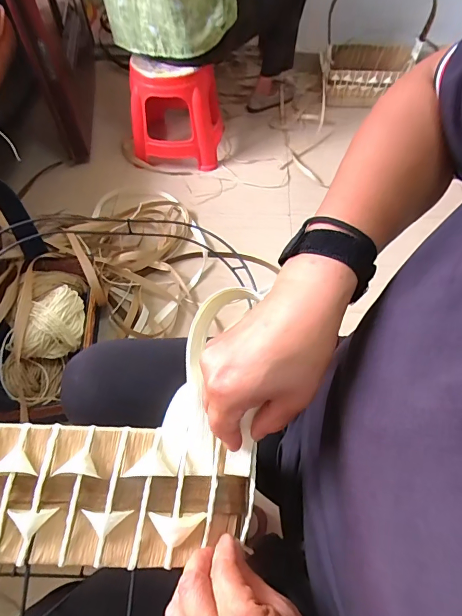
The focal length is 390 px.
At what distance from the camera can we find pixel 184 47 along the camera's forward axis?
3.681ft

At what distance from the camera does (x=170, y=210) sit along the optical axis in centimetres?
123.0

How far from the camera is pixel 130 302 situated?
42.64 inches

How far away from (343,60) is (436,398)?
1809mm

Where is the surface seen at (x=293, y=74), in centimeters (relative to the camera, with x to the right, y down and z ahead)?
(24.1, -90.3, 154.0)

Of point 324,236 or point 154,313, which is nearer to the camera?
point 324,236

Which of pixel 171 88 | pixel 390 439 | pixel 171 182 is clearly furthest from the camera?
pixel 171 182

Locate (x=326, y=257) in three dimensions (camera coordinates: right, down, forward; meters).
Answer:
(0.063, -0.033, 0.259)

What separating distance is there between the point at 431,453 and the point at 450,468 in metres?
0.01

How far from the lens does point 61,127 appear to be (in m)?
1.31

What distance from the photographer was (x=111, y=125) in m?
1.53

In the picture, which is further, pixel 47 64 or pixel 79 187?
pixel 79 187

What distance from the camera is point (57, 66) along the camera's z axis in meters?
1.20

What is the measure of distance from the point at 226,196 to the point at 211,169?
16.4 cm

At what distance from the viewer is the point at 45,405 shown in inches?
31.10

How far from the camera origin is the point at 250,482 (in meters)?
0.32

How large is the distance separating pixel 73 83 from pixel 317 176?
90.4 centimetres

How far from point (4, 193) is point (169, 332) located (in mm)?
474

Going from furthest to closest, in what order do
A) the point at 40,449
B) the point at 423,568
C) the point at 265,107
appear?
1. the point at 265,107
2. the point at 40,449
3. the point at 423,568

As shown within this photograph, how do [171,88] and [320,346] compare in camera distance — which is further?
[171,88]

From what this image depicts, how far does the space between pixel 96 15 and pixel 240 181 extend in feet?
4.40

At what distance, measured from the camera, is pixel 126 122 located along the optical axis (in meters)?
1.51

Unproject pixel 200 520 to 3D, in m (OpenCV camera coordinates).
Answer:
(-0.024, 0.164, 0.297)
